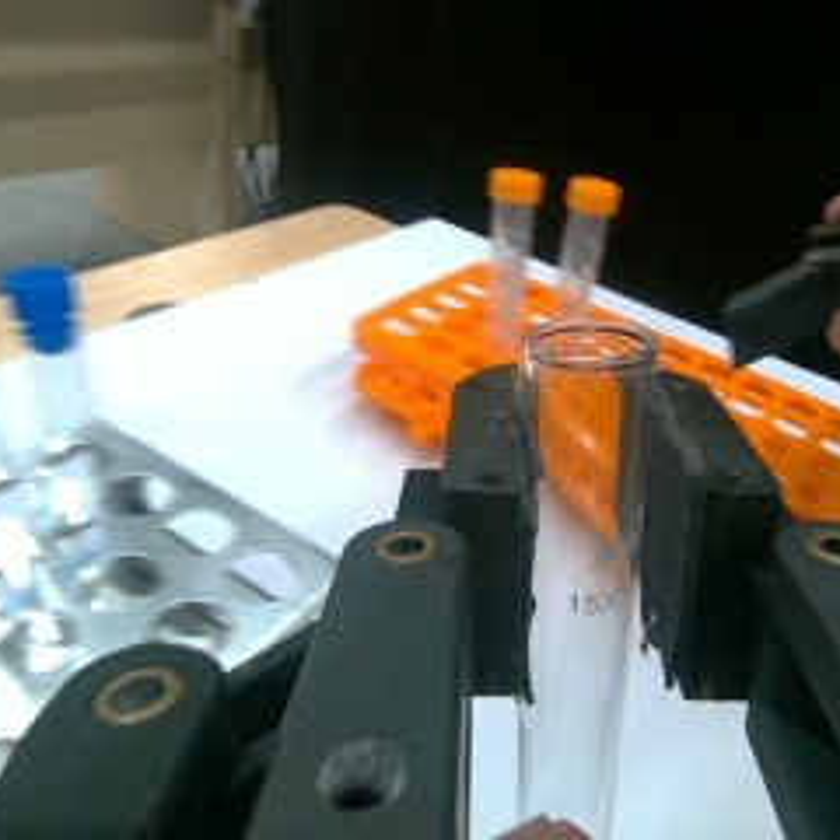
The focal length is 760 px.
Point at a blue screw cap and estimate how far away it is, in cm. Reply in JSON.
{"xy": [40, 285], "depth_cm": 19.1}
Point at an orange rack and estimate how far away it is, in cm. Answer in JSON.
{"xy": [421, 334], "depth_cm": 36.8}
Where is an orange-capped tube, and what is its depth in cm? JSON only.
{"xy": [593, 197], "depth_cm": 33.2}
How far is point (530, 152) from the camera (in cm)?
127.2
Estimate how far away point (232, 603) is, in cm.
18.6
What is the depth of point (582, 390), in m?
0.088
